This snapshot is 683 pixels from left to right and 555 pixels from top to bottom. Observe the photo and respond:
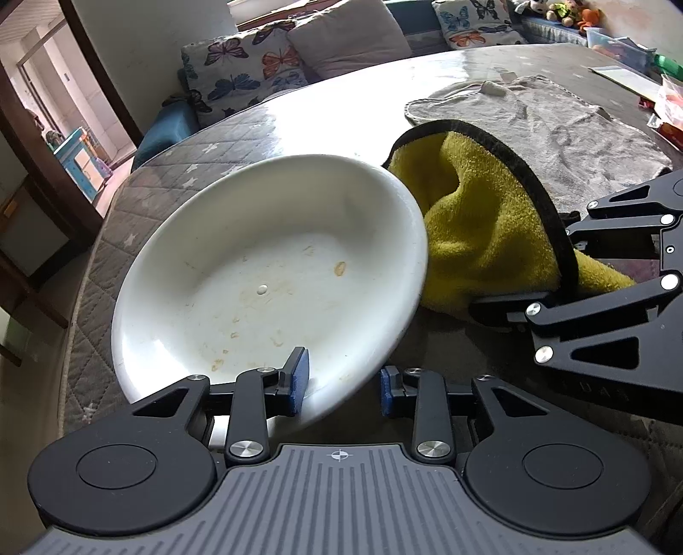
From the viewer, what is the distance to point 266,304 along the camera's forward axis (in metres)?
0.215

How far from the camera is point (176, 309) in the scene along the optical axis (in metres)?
0.227

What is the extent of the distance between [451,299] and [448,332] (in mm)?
22

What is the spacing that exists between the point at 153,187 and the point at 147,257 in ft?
0.828

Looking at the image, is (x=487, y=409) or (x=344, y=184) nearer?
(x=487, y=409)

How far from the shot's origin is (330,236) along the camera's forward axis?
23.6cm

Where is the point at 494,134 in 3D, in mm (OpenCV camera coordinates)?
(166, -157, 288)

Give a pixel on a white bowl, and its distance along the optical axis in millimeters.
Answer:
[265,273], 233 millimeters

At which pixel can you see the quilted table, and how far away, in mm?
(179, 179), 393 mm

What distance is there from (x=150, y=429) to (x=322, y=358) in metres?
0.121

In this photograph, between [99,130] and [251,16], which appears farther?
[99,130]

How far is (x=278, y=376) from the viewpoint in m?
0.113

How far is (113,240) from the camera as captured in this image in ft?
1.164

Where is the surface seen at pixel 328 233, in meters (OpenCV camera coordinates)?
(-0.009, -0.036, 0.238)

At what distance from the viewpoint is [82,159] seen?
2.139m

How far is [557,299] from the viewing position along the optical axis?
0.382 ft

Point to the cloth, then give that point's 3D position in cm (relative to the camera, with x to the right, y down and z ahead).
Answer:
(470,222), at (6.9, -3.1, 15.8)

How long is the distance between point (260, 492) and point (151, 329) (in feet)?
0.653

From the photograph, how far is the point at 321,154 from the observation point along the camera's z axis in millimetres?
242

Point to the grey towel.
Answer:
[555,128]

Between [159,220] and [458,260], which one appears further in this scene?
[159,220]
